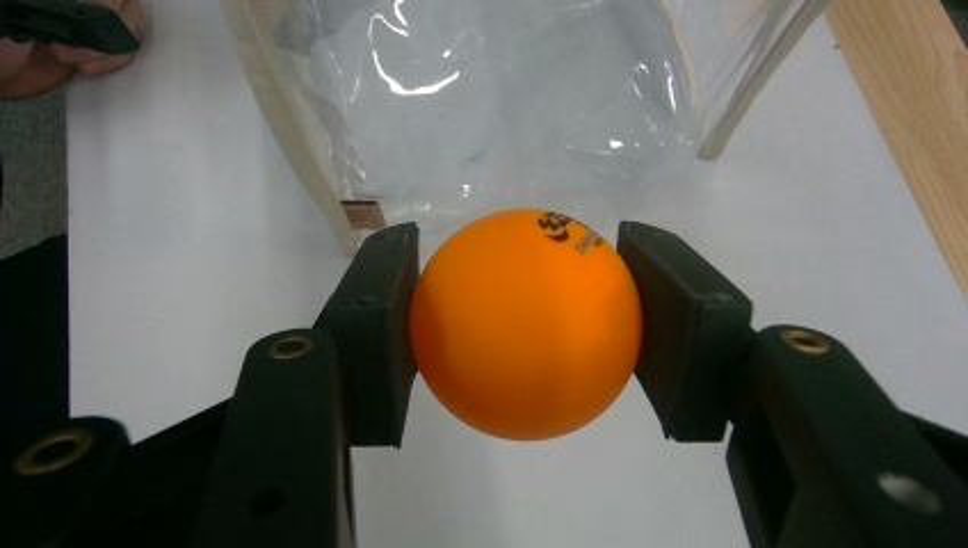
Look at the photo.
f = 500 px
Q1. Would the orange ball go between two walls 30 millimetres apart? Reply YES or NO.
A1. NO

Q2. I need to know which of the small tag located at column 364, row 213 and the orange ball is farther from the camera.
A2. The small tag

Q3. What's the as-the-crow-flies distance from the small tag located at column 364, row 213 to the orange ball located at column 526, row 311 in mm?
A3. About 178 millimetres

